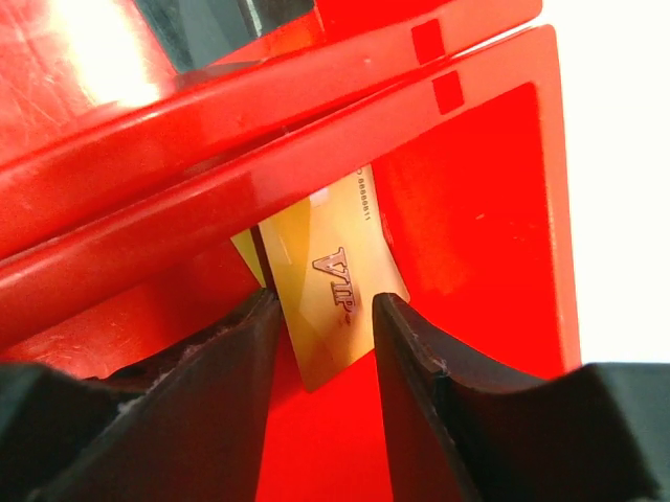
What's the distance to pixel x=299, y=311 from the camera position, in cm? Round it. 15
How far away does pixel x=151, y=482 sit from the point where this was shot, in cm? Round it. 5
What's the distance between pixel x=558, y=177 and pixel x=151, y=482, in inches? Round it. 4
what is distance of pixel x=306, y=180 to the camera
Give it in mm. 68
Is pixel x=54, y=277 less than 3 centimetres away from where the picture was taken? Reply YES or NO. NO
